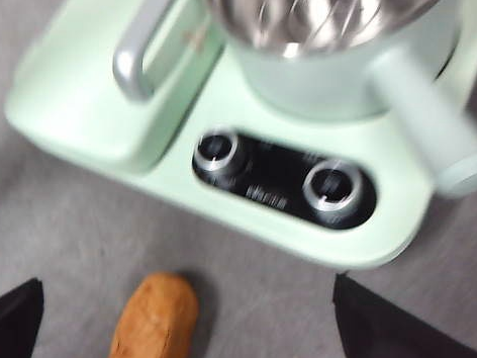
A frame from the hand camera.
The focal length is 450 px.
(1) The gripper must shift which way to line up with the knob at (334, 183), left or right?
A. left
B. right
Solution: B. right
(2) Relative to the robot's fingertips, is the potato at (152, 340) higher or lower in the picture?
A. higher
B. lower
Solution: B. lower
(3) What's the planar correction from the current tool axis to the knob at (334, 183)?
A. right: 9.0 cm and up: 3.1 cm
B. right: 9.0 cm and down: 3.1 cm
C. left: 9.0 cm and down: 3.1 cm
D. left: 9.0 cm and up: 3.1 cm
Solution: B. right: 9.0 cm and down: 3.1 cm
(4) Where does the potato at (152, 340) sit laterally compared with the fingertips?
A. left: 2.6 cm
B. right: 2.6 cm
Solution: A. left: 2.6 cm
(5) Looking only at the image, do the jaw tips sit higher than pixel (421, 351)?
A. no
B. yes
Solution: B. yes
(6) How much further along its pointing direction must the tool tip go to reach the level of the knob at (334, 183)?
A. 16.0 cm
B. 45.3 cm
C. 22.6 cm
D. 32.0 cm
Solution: A. 16.0 cm
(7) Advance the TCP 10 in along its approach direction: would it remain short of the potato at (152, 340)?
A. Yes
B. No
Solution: B. No
